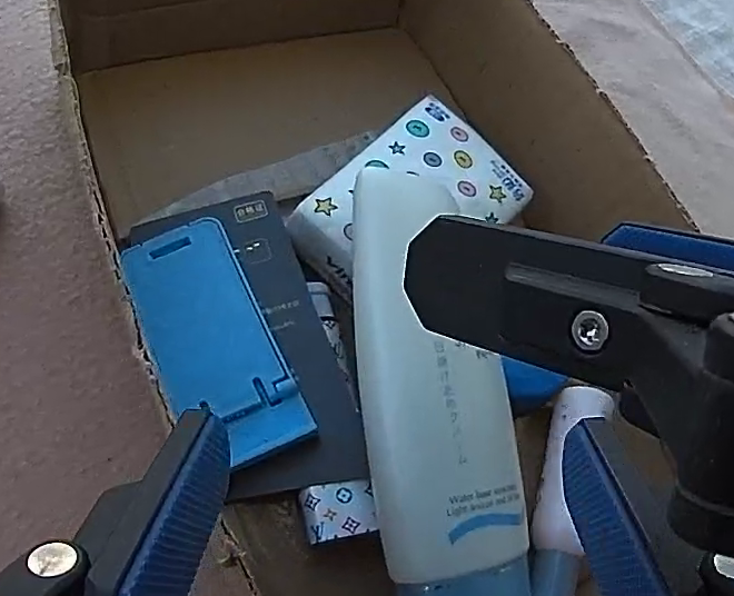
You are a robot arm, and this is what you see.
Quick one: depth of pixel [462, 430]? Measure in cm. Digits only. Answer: 17.5
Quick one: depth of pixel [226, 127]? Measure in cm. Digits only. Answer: 24.7
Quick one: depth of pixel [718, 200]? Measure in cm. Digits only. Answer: 32.4
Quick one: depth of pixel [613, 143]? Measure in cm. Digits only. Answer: 22.7
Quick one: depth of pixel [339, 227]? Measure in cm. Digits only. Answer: 20.8
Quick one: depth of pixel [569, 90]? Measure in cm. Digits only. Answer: 23.5
